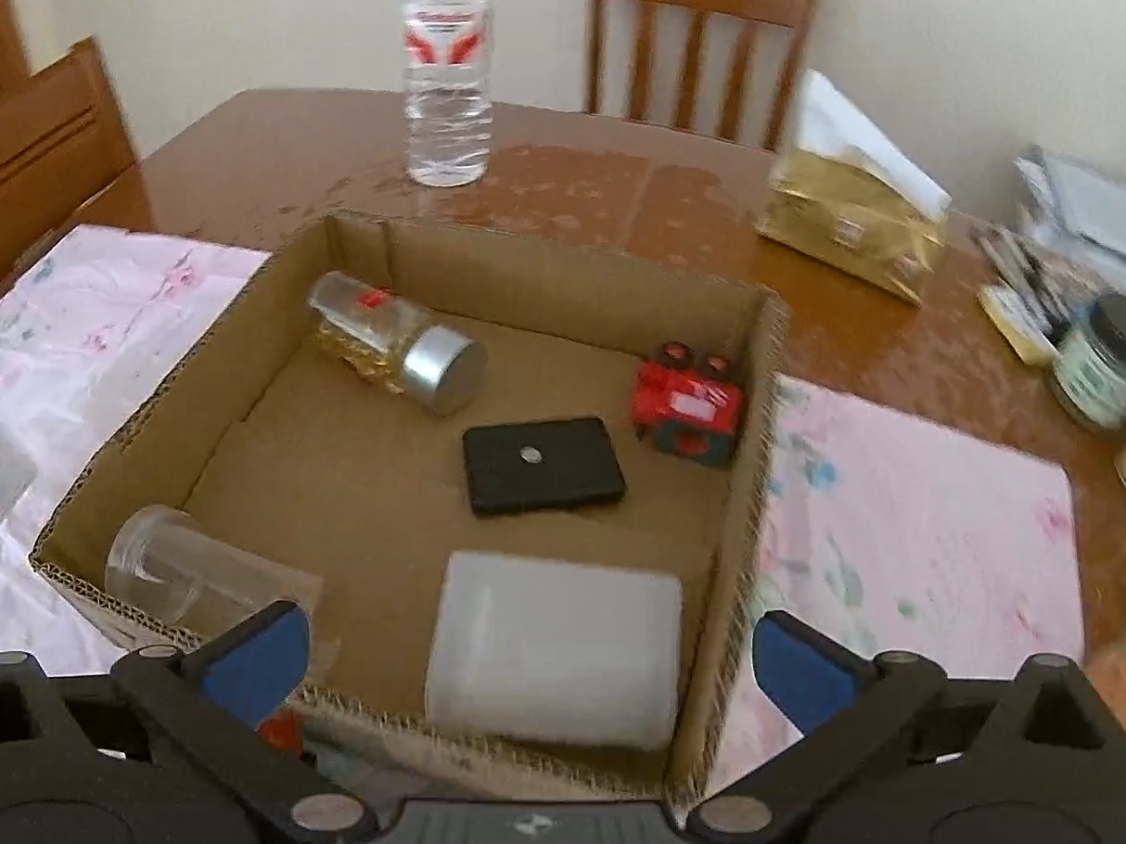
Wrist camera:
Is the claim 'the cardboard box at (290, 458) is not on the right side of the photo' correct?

yes

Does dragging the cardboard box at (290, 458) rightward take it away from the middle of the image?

no

